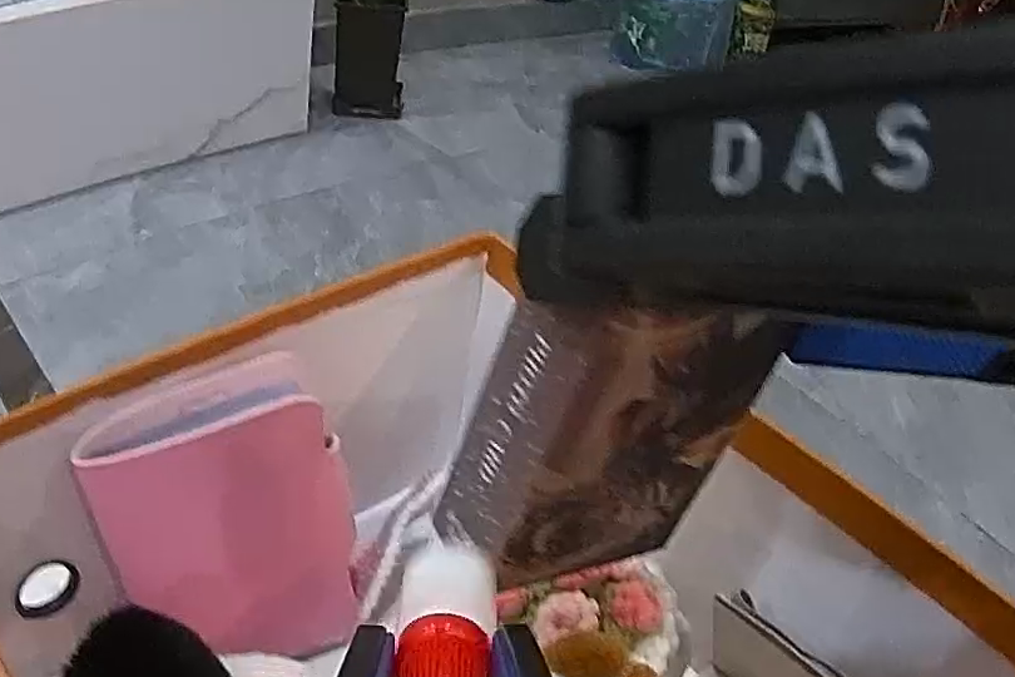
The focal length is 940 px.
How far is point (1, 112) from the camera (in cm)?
117.8
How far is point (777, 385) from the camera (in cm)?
117.4
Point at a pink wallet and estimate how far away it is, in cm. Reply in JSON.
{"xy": [211, 480], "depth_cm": 25.3}
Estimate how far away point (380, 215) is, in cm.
137.5
